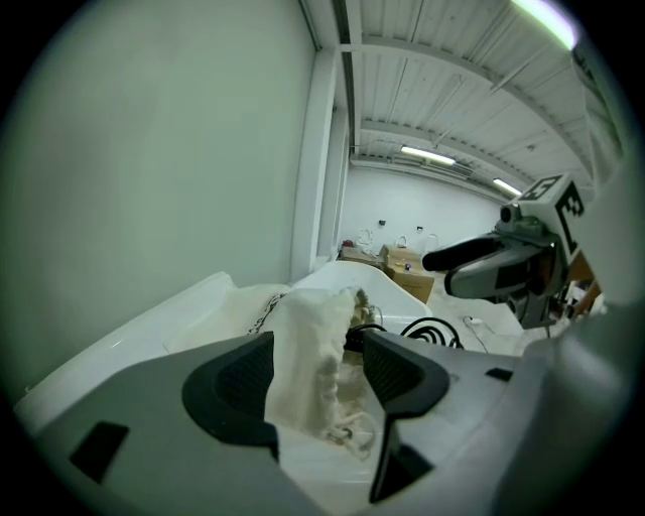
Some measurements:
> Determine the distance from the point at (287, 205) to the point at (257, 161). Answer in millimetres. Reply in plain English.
Measured point to point, the point at (287, 205) and the point at (257, 161) are 425 millimeters apart.
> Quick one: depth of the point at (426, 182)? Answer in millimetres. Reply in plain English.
The distance from the camera to the point at (426, 182) is 3695 millimeters.
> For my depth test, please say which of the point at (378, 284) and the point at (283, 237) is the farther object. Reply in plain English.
In this photo, of the point at (378, 284) and the point at (283, 237), the more distant one is the point at (378, 284).
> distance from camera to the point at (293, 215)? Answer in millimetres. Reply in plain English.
The photo places the point at (293, 215) at a depth of 1129 millimeters.
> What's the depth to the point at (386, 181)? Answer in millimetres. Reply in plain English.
From the lens, the point at (386, 181) is about 3930 millimeters away.
